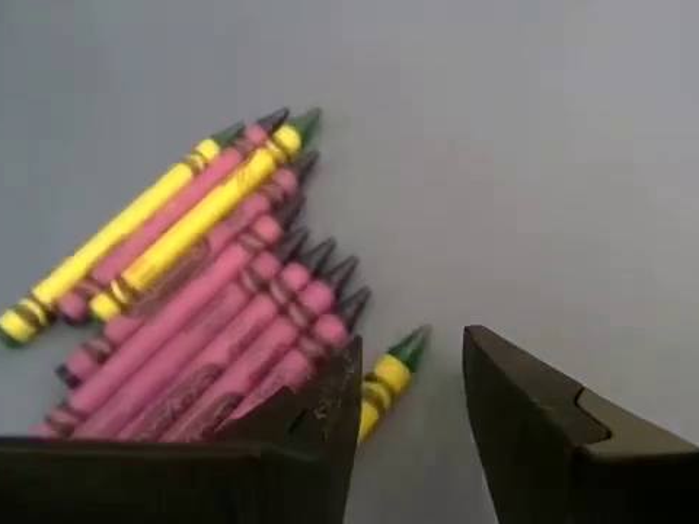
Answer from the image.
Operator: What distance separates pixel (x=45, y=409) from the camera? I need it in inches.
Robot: It's 4.7 in away.
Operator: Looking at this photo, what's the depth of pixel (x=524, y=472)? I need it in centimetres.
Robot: The camera is 7.1 cm from pixel (x=524, y=472).
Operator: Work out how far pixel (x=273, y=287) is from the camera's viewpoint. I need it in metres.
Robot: Pixel (x=273, y=287) sits about 0.122 m away.
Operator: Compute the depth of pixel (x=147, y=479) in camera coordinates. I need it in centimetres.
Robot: It's roughly 3.5 cm from the lens.
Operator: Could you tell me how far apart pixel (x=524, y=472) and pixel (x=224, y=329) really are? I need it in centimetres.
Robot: Straight line: 7.6 cm.
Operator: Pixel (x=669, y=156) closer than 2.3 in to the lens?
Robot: no
